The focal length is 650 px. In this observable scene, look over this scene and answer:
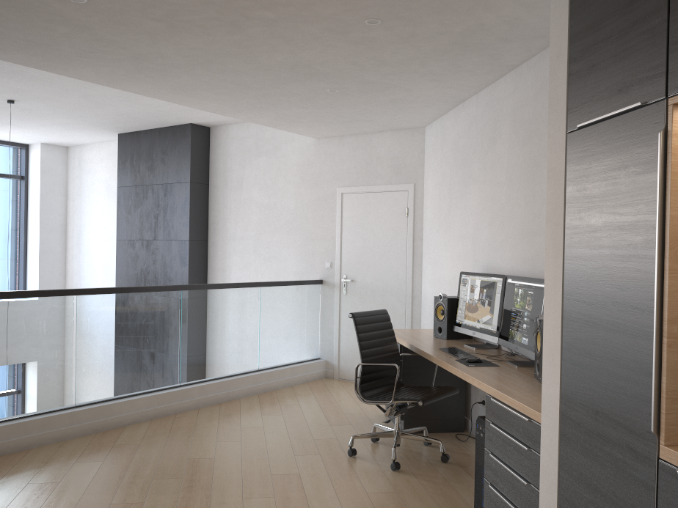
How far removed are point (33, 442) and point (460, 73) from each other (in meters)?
3.97

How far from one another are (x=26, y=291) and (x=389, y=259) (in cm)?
354

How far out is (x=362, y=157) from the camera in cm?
704

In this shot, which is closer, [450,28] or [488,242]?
[450,28]

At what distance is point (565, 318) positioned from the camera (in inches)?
100.0

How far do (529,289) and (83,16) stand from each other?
2995 millimetres

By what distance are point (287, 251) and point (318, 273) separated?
530 mm

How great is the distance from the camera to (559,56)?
103 inches

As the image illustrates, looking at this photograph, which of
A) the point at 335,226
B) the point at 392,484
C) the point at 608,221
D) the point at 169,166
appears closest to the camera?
the point at 608,221

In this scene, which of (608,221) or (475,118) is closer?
(608,221)

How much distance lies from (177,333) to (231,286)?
0.73 metres

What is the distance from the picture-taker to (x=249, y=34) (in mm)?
3877

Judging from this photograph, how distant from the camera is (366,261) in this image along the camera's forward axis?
700 cm

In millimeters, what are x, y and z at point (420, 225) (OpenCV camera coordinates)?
(825, -291, 6618)

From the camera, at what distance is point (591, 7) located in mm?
2397

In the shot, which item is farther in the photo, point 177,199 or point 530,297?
point 177,199

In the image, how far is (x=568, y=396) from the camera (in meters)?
2.50

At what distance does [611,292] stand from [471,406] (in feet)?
10.3

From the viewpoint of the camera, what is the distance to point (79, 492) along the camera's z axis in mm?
3732

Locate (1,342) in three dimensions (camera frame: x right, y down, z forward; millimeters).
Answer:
(-2311, 607, 4459)

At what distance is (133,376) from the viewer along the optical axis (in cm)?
533

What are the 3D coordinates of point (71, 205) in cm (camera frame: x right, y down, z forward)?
(-421, -76, 1028)

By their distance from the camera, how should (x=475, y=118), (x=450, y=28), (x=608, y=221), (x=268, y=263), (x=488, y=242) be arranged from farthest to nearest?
(x=268, y=263) → (x=475, y=118) → (x=488, y=242) → (x=450, y=28) → (x=608, y=221)
